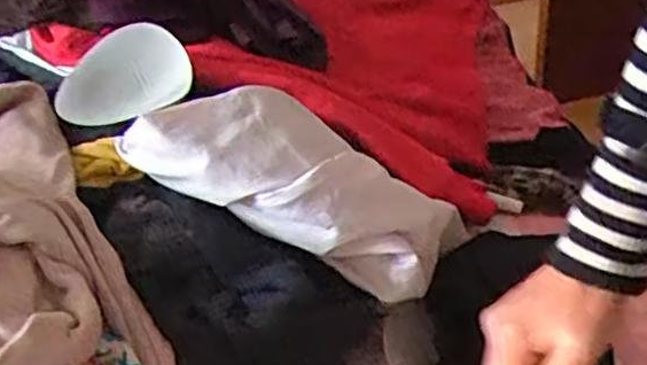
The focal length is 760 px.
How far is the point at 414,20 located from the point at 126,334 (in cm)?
65.5

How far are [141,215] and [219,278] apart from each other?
3.75 inches

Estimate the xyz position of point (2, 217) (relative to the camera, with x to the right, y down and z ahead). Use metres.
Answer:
(-0.241, 0.026, 0.563)

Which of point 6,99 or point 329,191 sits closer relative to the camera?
point 329,191

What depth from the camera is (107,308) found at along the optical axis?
0.554 metres

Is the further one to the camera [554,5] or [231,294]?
[554,5]

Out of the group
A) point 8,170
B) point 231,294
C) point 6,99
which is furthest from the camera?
point 6,99

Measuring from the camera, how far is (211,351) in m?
0.560

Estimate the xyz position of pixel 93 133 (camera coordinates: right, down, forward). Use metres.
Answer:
(-0.217, -0.046, 0.710)

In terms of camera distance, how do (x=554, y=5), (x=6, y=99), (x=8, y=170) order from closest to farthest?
(x=8, y=170), (x=6, y=99), (x=554, y=5)

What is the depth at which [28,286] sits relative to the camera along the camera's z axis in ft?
1.736

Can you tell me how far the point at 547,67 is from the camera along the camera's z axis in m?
1.889

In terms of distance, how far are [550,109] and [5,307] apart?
69.3 cm

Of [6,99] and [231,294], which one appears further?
[6,99]

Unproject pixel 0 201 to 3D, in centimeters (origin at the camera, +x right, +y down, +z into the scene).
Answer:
(-25.5, 1.5, 59.1)

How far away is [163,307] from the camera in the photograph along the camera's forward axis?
1.911 ft

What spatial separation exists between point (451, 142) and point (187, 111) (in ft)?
1.172

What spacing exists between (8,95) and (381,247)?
0.404m

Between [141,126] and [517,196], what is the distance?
415mm

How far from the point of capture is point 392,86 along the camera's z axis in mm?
922

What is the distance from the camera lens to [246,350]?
0.566 meters

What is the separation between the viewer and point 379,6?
41.29 inches

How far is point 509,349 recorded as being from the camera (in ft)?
1.598
